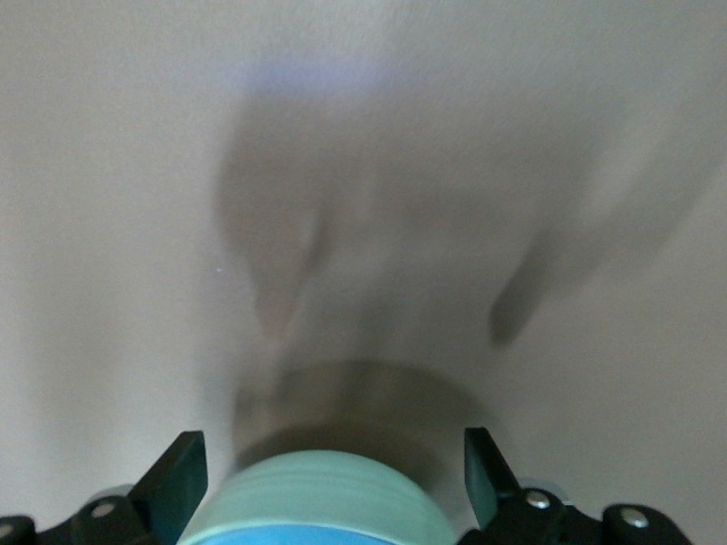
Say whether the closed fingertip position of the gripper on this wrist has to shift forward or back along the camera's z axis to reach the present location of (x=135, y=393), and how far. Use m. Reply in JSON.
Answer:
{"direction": "forward", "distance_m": 0.031}

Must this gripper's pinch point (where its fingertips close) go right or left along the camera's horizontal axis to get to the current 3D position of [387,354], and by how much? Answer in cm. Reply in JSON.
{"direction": "right", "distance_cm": 1.9}

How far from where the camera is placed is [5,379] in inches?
7.70

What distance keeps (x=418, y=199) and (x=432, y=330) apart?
5.3 cm

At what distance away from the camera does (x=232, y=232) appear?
0.516ft

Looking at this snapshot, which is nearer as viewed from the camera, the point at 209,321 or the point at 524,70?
the point at 524,70

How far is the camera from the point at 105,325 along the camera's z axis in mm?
179

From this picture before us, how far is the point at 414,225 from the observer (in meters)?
0.15

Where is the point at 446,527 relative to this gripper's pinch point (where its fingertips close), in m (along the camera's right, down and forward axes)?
(0.042, 0.038, 0.004)

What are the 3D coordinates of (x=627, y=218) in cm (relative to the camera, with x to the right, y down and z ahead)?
(8.7, -1.9, 14.6)

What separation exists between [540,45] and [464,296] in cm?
8.4

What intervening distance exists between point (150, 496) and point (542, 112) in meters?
0.15

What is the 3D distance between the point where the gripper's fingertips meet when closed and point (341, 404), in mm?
27

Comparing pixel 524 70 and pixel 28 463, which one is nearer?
pixel 524 70

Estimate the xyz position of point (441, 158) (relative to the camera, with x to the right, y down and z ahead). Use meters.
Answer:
(0.024, -0.037, 0.141)

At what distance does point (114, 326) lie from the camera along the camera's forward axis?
179 mm

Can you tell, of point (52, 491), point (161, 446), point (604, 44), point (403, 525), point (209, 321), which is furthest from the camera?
point (52, 491)

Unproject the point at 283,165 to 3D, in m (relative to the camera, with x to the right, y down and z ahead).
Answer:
(-0.027, -0.036, 0.145)

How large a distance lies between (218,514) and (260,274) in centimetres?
8.4

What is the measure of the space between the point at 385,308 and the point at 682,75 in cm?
11.7

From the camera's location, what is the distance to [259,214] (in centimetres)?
15.4

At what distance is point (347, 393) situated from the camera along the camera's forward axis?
0.19m

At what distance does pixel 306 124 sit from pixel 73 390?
0.16 meters

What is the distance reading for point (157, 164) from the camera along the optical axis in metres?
0.15

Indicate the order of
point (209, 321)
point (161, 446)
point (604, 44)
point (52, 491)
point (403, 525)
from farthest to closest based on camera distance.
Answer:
point (52, 491) → point (161, 446) → point (209, 321) → point (403, 525) → point (604, 44)

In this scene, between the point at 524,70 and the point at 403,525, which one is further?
the point at 403,525

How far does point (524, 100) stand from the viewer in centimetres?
13.2
